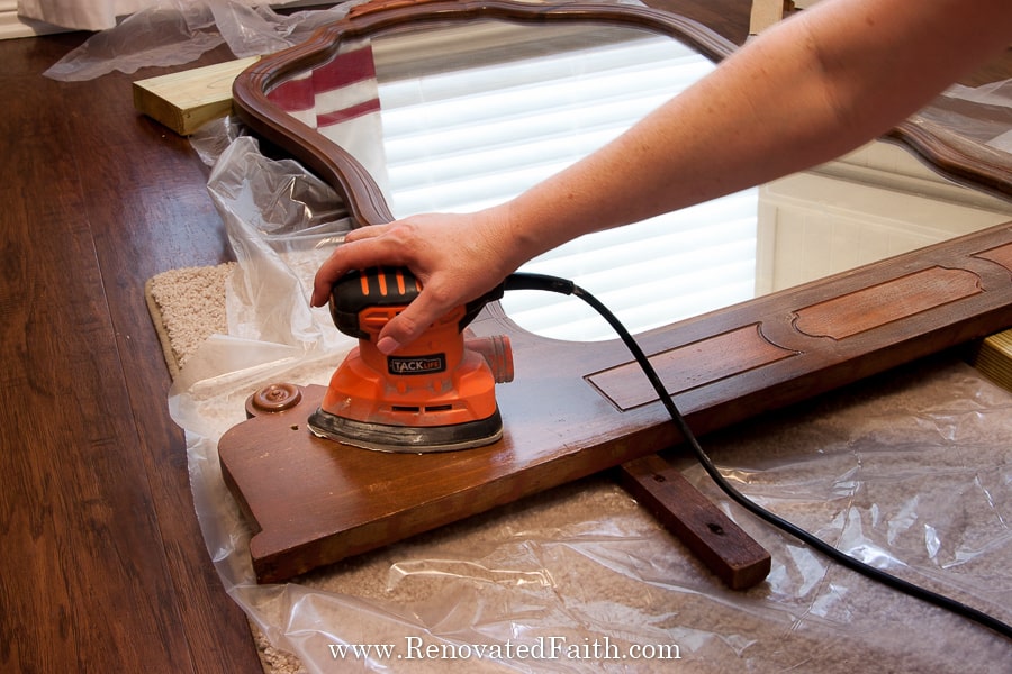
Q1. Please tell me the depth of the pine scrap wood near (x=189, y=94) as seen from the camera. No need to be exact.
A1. 6 feet

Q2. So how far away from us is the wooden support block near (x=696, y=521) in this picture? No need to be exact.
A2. 3 feet

